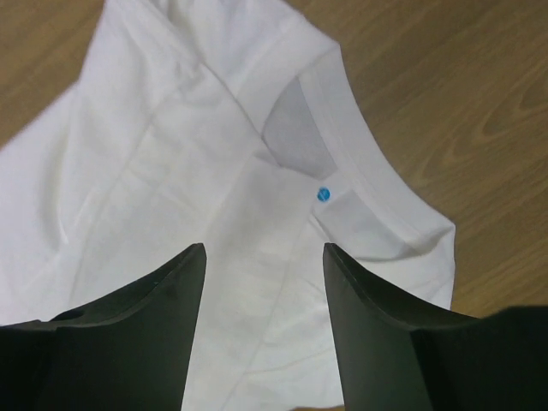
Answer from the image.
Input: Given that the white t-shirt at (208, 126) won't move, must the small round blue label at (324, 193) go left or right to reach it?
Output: Left
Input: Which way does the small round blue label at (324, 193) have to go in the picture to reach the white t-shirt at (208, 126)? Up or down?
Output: Up
